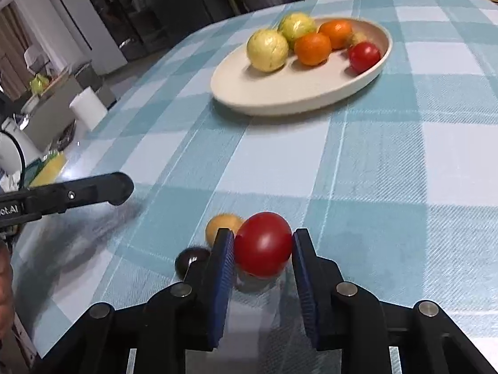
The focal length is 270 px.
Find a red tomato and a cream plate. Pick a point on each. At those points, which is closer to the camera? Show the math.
Red tomato: pixel (262, 240), depth ≈ 11.4 cm
Cream plate: pixel (294, 89), depth ≈ 25.8 cm
Depths: 11.4 < 25.8
Answer: red tomato
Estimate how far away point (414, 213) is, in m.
0.139
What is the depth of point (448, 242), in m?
0.119
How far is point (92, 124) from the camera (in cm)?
56.9
